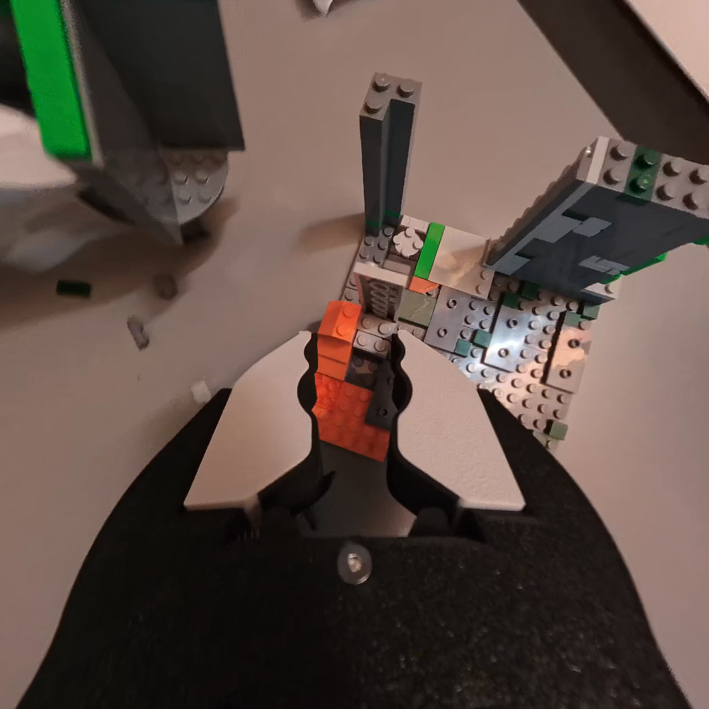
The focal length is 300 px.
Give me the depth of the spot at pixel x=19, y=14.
6 cm
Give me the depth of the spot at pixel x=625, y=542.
15 cm
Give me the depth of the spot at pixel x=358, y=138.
17 cm
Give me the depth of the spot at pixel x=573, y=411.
16 cm
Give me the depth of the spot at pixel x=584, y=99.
17 cm
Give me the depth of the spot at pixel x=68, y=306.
17 cm
